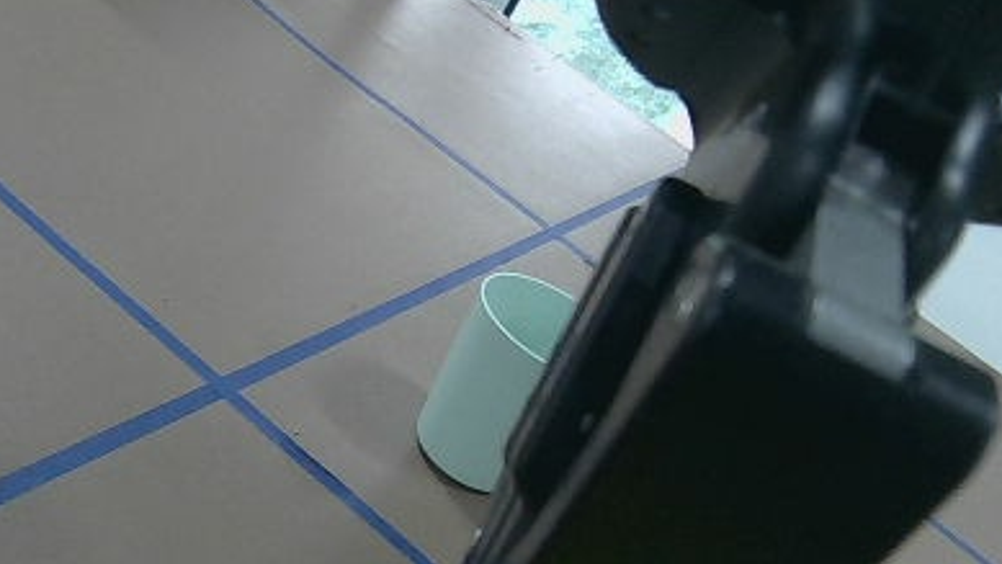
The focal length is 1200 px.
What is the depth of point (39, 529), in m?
0.43
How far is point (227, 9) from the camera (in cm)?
88.3
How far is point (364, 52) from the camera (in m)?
0.94
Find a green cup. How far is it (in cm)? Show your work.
Position in the image: (498, 354)
Edges: (445, 474), (534, 279)
Size in the image = √((534 − 445)² + (474 − 279)²) = 214 px
Real size ≈ 10.1 cm
Distance = focal length × real size / size in the image = 1200 × 10.1 / 214 = 56.6 cm
